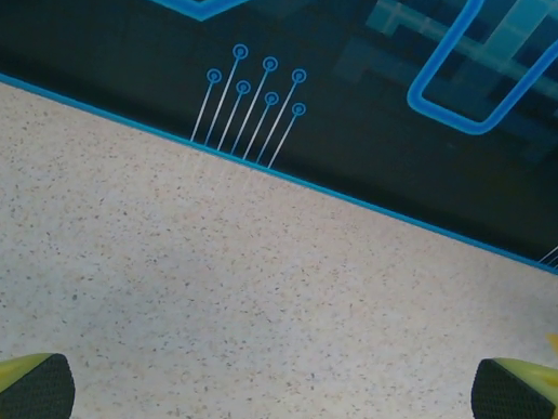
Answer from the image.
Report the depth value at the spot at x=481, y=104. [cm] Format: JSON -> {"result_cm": 53.9}
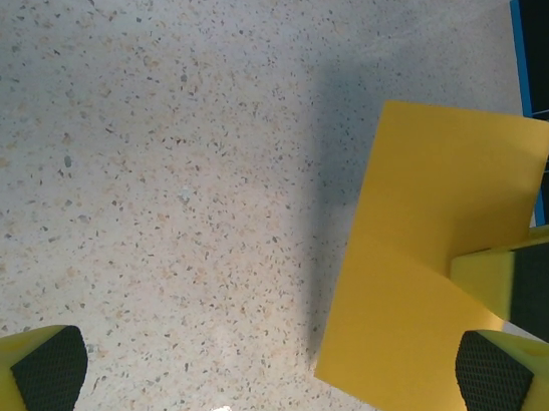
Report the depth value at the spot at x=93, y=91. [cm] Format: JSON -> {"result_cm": 19.5}
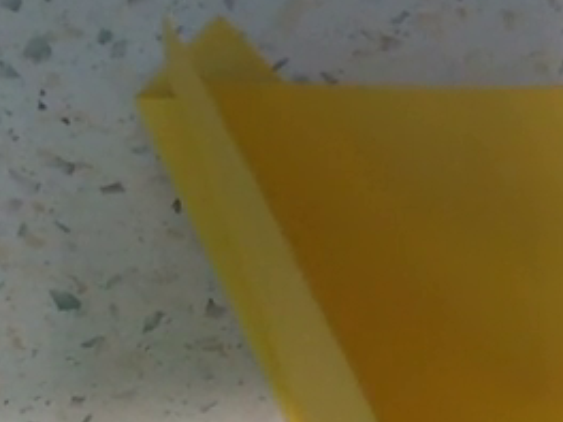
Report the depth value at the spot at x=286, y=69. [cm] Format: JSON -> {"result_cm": 12.2}
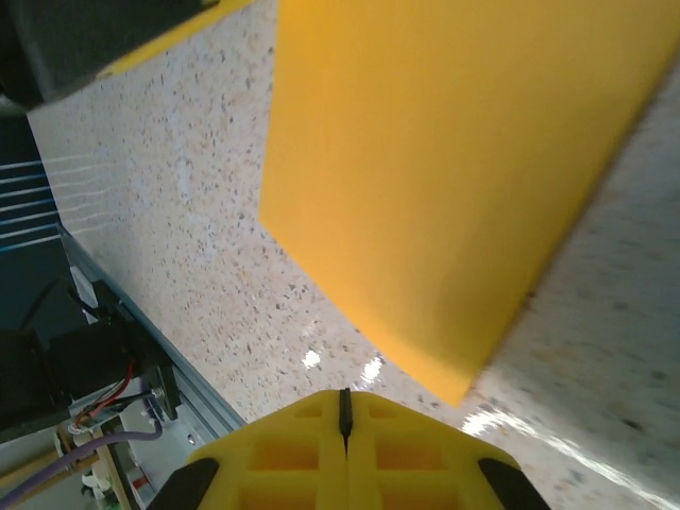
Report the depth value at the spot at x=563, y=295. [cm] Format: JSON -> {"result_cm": 8.1}
